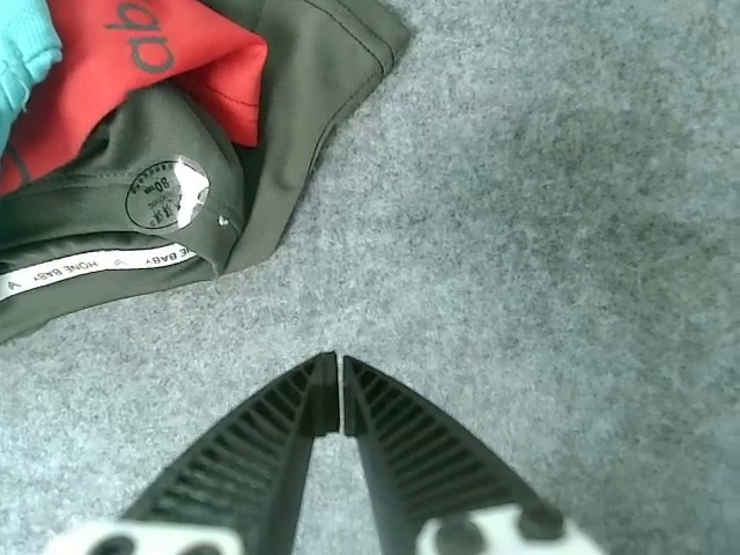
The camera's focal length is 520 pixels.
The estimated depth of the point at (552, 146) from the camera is 21.1 cm.
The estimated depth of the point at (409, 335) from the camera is 22.2 cm.
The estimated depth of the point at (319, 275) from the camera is 22.3 cm.
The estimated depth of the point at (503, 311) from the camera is 21.8 cm.
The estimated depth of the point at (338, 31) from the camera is 20.2 cm.
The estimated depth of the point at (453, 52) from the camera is 21.1 cm.
